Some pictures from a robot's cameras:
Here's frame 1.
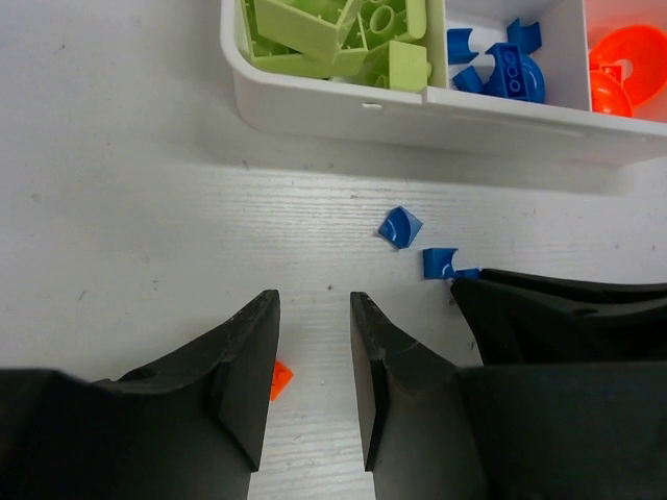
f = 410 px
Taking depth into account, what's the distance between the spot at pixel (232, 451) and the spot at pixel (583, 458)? 0.073 m
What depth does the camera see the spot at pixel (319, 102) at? 0.159 m
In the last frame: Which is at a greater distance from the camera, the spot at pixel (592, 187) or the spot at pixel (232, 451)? the spot at pixel (592, 187)
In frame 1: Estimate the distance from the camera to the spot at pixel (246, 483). 0.098 m
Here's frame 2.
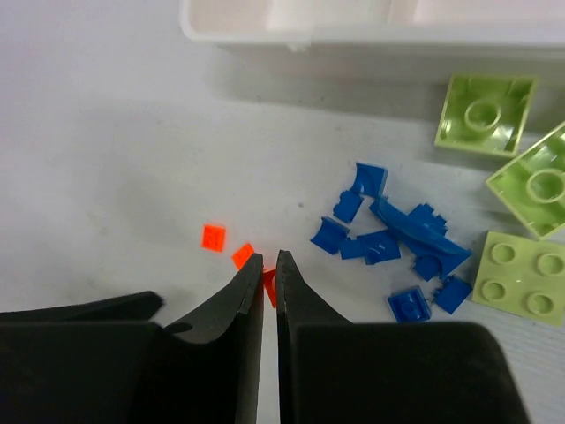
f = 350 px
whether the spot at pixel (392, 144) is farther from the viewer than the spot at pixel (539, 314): yes
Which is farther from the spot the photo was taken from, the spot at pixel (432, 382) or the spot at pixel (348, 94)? the spot at pixel (348, 94)
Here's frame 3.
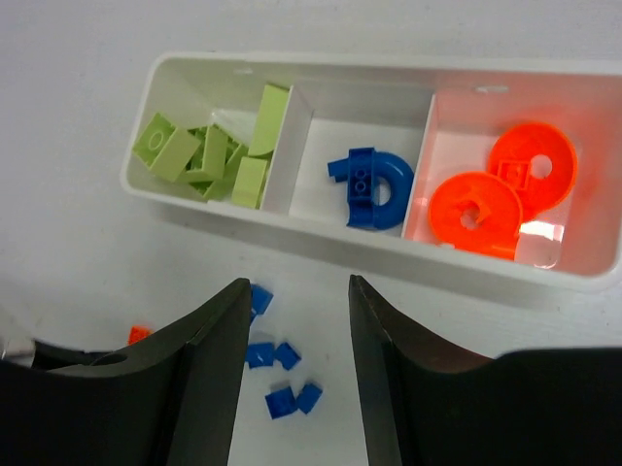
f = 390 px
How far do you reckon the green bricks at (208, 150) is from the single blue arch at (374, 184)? 0.107 m
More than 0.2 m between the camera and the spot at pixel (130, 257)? yes
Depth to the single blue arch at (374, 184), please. 0.227 m
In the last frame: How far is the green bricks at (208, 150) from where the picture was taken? 0.244 m
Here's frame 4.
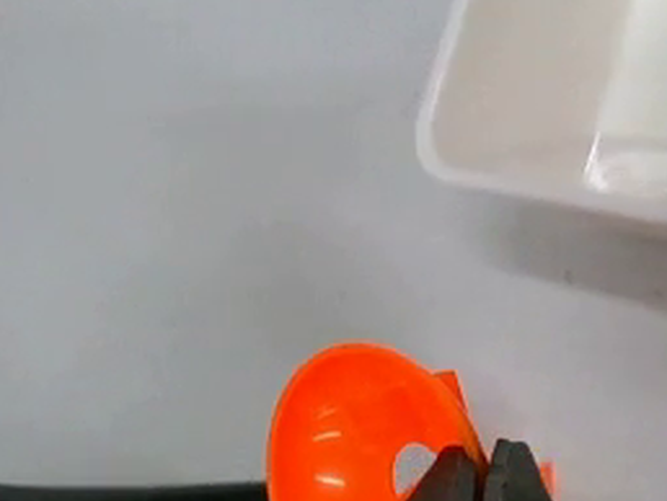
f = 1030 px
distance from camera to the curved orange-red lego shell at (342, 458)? 0.155 m
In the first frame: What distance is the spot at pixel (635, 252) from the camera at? 0.267 m
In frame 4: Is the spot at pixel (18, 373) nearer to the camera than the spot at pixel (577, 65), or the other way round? the spot at pixel (577, 65)
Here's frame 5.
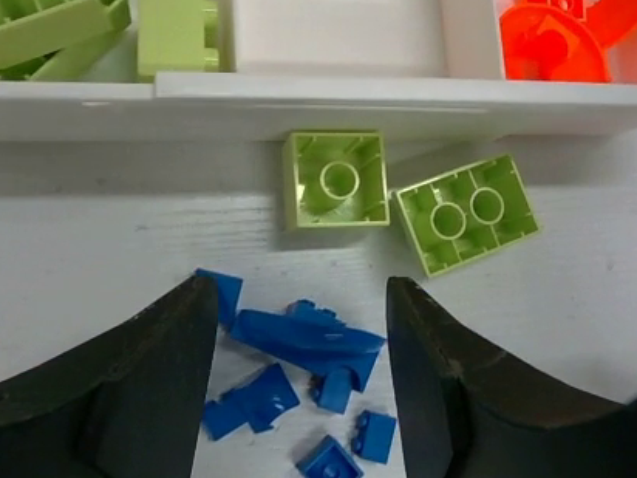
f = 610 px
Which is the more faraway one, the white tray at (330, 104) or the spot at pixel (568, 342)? the spot at pixel (568, 342)
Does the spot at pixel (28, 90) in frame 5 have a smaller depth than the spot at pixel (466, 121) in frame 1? yes
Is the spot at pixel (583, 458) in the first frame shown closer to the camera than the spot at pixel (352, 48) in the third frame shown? yes
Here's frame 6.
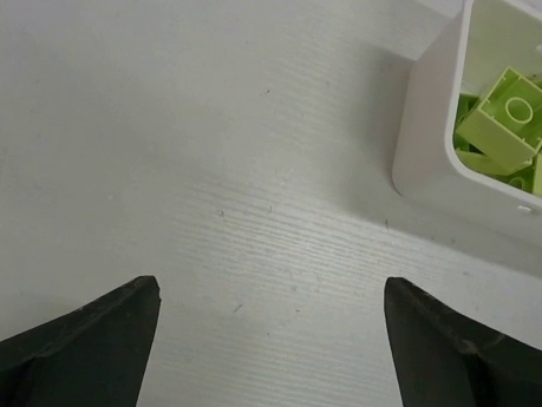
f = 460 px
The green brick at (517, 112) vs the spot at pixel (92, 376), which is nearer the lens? the spot at pixel (92, 376)
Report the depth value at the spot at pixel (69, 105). 0.211 m
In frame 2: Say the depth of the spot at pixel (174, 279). 0.255 m
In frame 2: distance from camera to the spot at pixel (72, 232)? 0.313 m
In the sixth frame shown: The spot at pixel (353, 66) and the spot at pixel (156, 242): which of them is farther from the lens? the spot at pixel (353, 66)
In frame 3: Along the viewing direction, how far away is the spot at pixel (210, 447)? 0.093 m
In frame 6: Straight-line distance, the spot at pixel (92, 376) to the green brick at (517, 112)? 0.197 m
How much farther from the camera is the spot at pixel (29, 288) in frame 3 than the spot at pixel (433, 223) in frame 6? 0.100 m
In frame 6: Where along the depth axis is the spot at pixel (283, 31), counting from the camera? 0.251 m
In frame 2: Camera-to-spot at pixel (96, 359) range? 0.032 m
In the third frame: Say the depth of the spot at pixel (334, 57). 0.206 m
